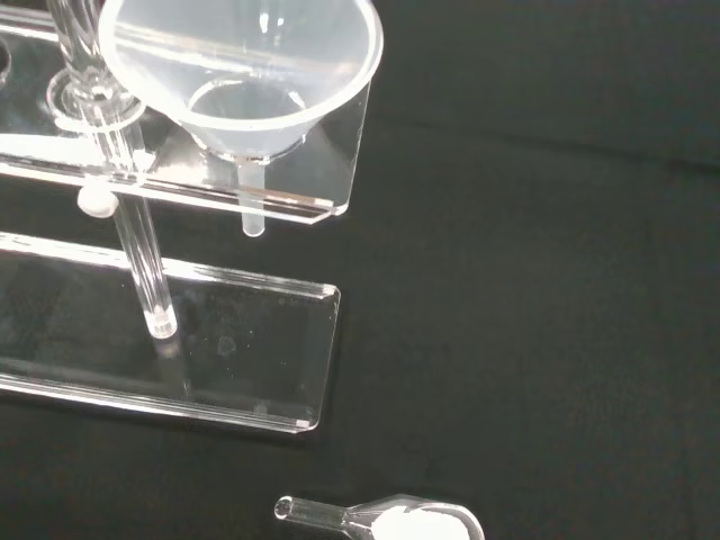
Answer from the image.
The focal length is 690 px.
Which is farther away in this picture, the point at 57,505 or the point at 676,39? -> My answer is the point at 676,39.
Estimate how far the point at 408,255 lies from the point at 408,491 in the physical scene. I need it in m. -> Looks like 0.157 m.
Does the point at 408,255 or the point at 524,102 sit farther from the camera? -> It would be the point at 524,102.
